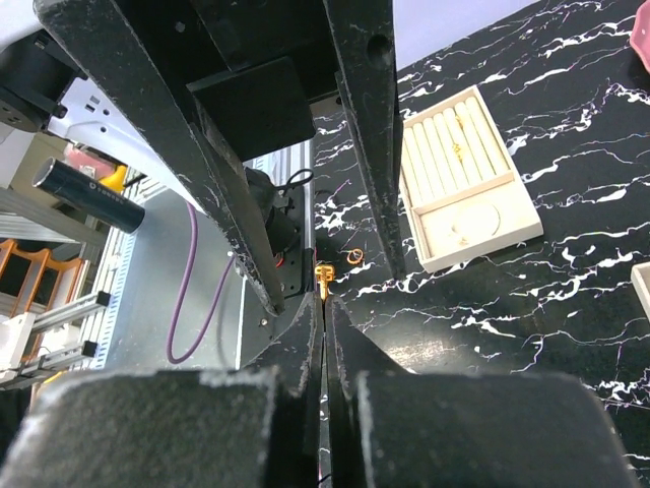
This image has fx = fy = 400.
Let's figure out how wide the beige tray at pixel [470, 208] is. A rough figure will do. About 134 millimetres
Find the depth of the beige tray at pixel [470, 208]. A rough figure will do. About 480 millimetres
